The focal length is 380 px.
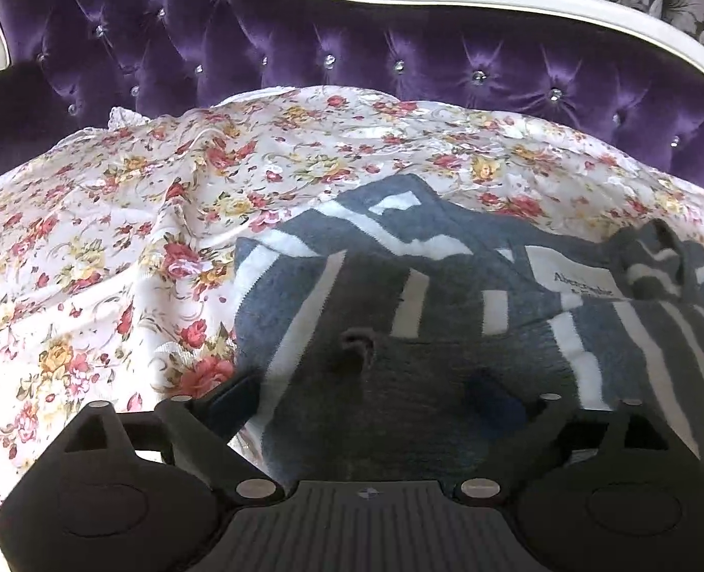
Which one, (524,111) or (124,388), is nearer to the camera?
(124,388)

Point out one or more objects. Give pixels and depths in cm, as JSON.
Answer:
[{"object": "tufted purple velvet headboard", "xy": [372, 51], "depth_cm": 41.0}, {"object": "folded sweater", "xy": [422, 316], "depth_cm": 15.8}, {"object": "glossy floral bedspread", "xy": [116, 234], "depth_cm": 23.3}]

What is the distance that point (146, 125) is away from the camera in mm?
381

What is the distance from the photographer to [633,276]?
193mm

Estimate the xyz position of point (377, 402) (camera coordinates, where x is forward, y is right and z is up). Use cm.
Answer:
(12.5, 0.9, -4.0)

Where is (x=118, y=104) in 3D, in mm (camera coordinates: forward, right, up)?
(442, -353, 271)

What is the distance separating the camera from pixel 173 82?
44.7 cm

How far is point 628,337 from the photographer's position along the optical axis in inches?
5.61

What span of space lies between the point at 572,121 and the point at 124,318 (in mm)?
478

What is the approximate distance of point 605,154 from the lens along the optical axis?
352 mm

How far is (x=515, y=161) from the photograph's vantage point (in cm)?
30.9

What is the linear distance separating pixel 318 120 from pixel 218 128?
10.4cm

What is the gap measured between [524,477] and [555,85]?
1.474 ft

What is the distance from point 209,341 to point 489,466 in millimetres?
133

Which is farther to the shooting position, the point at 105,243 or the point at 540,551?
the point at 105,243

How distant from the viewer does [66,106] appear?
40.2 cm

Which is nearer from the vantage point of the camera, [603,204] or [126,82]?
[603,204]

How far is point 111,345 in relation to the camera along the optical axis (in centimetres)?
16.5
